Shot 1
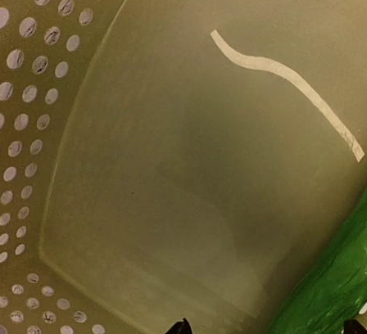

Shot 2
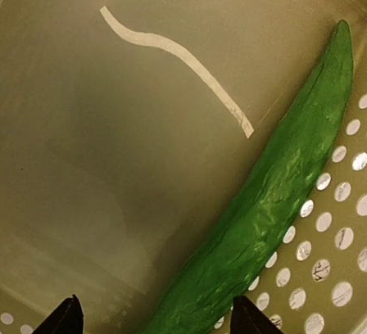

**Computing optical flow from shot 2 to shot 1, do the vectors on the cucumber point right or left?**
right

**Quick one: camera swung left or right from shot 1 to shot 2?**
right

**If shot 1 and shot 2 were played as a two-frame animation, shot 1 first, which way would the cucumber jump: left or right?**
left

